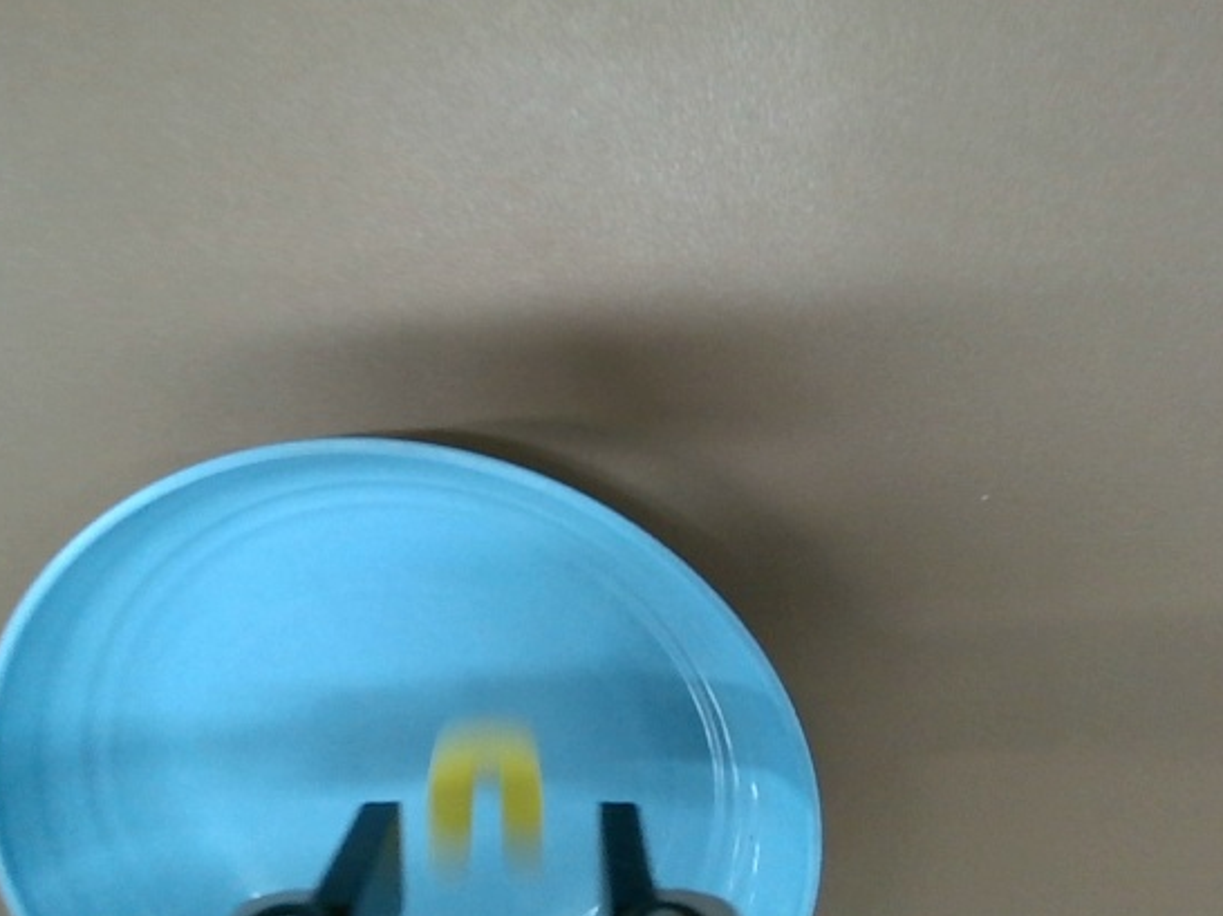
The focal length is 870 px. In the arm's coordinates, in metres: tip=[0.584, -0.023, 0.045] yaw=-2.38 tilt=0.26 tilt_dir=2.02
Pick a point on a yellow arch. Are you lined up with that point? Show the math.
Yellow arch: pixel (478, 753)
Where the gripper would land: (523, 719)
Offset right in the picture ≈ -0.012 m
Offset up in the picture ≈ -0.009 m
Picture right, in the arm's axes = (cos(yaw), sin(yaw)) = (cos(-2.38), sin(-2.38)) = (-0.724, -0.690)
Picture up, in the arm's axes = (-sin(yaw), cos(yaw)) = (0.690, -0.724)
Move = offset right * picture right + offset up * picture up = -0.012 * (-0.724, -0.690) + (-0.009) * (0.690, -0.724) = (0.002, 0.015) m
New position = tip + move = (0.584, -0.023) + (0.002, 0.015) = (0.586, -0.008) m
Distance to move = sqrt(0.002^2 + 0.015^2) = 0.015 m
Lined up (within 0.02 m)? 0.015 < 0.02, so yes
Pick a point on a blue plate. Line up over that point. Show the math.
Blue plate: pixel (243, 659)
Where the gripper would land: (523, 719)
Offset right in the picture ≈ -0.068 m
Offset up in the picture ≈ 0.015 m
Picture right, in the arm's axes = (cos(yaw), sin(yaw)) = (cos(-2.38), sin(-2.38)) = (-0.724, -0.690)
Picture up, in the arm's axes = (-sin(yaw), cos(yaw)) = (0.690, -0.724)
Move = offset right * picture right + offset up * picture up = -0.068 * (-0.724, -0.690) + 0.015 * (0.690, -0.724) = (0.060, 0.036) m
New position = tip + move = (0.584, -0.023) + (0.060, 0.036) = (0.644, 0.013) m
Distance to move = sqrt(0.060^2 + 0.036^2) = 0.070 m
Lined up to begin with (within 0.02 m)? 0.070 >= 0.02, so no
